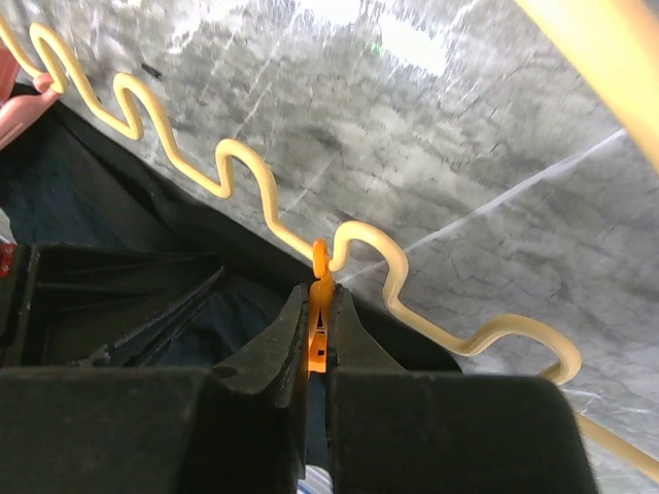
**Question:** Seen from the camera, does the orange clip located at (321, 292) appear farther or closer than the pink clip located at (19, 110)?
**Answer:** closer

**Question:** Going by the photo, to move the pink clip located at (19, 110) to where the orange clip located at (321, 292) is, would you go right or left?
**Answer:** right

